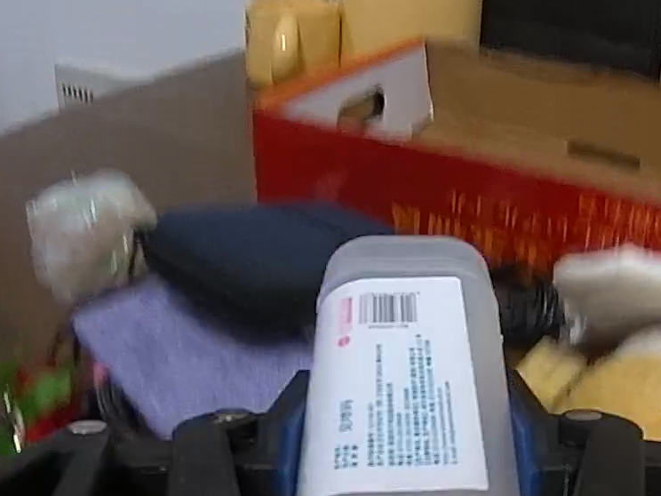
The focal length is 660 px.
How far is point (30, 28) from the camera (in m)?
1.316
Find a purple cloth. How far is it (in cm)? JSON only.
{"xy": [181, 364], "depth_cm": 21.9}
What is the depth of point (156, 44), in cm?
112.9
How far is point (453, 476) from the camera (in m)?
0.091
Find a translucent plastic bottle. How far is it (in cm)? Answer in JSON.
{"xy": [408, 476], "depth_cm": 9.1}
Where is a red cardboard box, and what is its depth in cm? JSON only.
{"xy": [438, 119], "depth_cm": 54.7}
